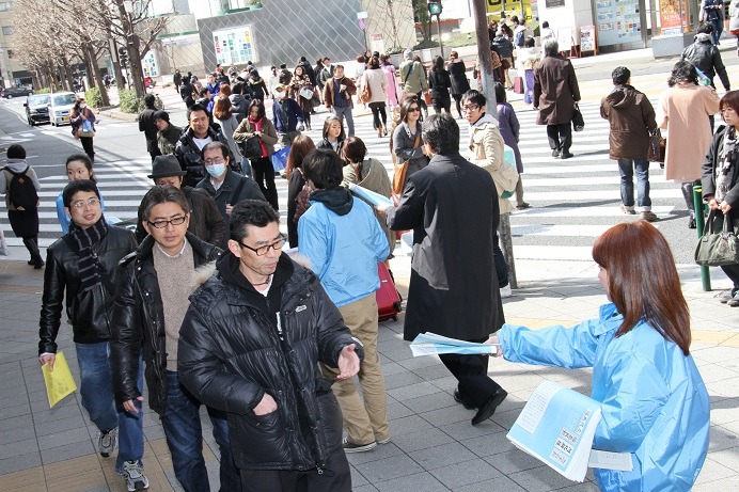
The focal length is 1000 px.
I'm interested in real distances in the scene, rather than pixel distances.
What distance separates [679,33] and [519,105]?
23.1 feet

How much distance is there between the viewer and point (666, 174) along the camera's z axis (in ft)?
34.9

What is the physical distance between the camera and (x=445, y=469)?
5582 mm

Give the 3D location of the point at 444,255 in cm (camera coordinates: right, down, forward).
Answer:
(44, 6, 587)

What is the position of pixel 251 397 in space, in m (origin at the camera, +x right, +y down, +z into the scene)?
(-0.44, 0.57, 3.72)

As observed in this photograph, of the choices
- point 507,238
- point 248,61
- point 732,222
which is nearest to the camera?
point 732,222

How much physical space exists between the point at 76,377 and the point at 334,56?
4780cm

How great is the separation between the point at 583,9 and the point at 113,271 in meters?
29.8

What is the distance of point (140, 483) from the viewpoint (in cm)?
586

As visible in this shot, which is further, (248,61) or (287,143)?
(248,61)

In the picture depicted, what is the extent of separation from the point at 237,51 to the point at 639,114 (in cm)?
5125

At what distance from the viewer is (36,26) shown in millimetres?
64688

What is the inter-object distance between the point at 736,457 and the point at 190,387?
295 centimetres

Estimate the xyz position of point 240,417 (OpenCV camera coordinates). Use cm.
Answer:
(-51, 68, 392)

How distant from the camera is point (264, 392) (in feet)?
12.4

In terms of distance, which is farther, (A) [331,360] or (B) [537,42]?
(B) [537,42]

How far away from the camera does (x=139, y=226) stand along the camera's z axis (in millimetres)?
5988

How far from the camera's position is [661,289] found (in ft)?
10.6

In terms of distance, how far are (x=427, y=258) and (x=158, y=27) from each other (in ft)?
127

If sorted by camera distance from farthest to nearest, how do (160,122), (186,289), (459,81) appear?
1. (459,81)
2. (160,122)
3. (186,289)

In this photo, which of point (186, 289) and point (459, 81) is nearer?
point (186, 289)

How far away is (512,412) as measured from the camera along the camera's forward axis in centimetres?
630

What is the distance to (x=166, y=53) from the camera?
73.4 m
